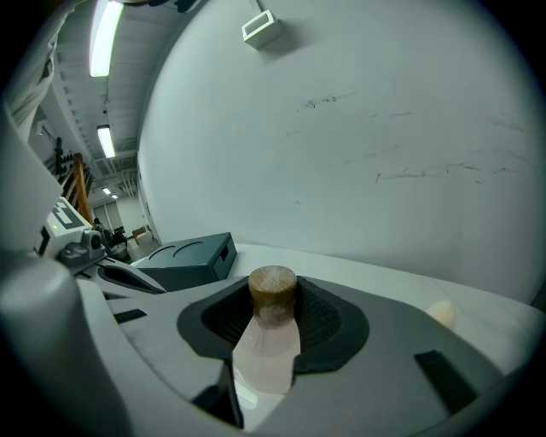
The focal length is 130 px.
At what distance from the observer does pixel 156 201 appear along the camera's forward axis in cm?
106.9

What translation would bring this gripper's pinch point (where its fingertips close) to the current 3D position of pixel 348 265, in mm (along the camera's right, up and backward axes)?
(158, -45, -122)

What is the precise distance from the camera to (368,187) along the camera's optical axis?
191 mm

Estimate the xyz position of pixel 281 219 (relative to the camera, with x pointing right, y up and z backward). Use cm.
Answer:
(2.0, -0.8, -31.4)

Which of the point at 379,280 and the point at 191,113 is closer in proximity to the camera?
the point at 379,280

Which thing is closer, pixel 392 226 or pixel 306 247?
pixel 392 226

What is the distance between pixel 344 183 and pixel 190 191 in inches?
25.34

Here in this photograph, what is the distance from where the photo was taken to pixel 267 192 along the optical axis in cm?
31.1

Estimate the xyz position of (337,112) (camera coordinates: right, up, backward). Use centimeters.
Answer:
(11.3, 18.4, -17.6)

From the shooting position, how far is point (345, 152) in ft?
0.64

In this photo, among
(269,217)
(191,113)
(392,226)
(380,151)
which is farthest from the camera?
(191,113)

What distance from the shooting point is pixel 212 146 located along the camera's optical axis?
37.9cm

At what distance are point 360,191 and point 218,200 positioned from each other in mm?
426

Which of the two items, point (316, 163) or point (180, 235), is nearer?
point (316, 163)

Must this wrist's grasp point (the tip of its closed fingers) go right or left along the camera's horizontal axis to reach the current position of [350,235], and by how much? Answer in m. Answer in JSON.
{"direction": "right", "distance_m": 0.160}

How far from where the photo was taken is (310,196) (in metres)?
0.26

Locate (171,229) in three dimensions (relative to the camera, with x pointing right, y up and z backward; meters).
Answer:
(-0.951, -0.119, -1.015)

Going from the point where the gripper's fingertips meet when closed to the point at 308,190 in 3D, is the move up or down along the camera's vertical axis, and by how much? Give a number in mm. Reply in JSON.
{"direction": "up", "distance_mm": 105}

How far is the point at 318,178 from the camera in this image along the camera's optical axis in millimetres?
236

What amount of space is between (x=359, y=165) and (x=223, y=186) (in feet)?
1.25

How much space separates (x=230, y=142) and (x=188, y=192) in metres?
0.42

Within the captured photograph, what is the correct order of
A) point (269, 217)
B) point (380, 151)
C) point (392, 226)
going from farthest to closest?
point (269, 217) → point (392, 226) → point (380, 151)

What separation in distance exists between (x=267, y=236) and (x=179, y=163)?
0.63 meters

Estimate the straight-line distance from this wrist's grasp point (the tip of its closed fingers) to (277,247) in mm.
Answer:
244

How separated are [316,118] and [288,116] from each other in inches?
2.35

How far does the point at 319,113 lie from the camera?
0.631ft

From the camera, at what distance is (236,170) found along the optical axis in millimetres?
346
